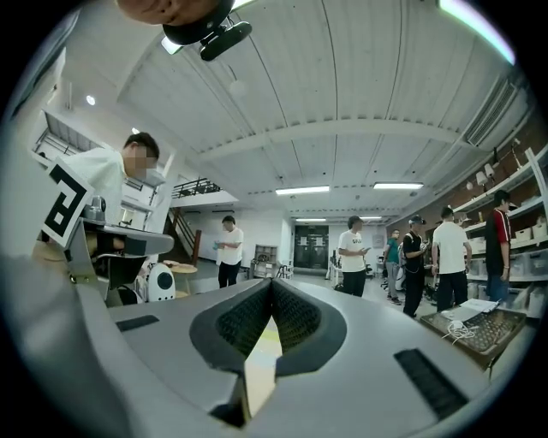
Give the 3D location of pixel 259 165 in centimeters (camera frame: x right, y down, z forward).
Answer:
(-31.4, -112.3, 272.2)

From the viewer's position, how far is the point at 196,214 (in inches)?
235.80

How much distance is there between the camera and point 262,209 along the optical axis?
5.190 m

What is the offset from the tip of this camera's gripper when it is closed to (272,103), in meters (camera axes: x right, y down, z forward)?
(-0.011, -1.527, 1.265)

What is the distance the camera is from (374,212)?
436.6 centimetres

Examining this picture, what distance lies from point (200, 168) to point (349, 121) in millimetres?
2904

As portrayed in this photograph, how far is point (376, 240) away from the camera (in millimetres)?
5074

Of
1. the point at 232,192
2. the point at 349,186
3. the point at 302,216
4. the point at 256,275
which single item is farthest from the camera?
the point at 302,216

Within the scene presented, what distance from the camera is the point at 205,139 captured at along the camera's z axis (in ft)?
6.542

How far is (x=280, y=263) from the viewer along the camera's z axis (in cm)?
439.9

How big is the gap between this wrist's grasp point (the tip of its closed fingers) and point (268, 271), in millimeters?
4439

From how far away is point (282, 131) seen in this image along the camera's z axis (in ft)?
5.719

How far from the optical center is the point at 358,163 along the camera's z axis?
2.224 metres

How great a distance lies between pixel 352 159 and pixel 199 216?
649.1cm

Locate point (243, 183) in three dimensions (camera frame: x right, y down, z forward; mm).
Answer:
(-868, -937, 3553)

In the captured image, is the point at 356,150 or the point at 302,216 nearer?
the point at 356,150

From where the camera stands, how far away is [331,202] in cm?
414.9

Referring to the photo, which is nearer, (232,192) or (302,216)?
(232,192)

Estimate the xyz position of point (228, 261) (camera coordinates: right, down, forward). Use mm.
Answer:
(-813, 799, 2143)

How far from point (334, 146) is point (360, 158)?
25.42 inches

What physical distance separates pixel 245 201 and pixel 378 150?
3778 mm

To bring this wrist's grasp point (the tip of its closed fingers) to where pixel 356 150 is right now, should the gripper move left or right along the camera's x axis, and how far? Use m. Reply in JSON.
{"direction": "right", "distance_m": 1.483}

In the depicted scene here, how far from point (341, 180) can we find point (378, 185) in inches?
34.90

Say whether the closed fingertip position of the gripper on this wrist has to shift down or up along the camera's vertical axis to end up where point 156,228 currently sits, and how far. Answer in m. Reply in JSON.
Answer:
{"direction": "down", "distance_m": 0.145}

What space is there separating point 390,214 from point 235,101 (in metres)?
5.943

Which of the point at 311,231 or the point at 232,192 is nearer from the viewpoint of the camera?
the point at 232,192

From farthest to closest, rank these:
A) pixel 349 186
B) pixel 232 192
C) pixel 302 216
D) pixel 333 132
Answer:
pixel 302 216 → pixel 232 192 → pixel 349 186 → pixel 333 132
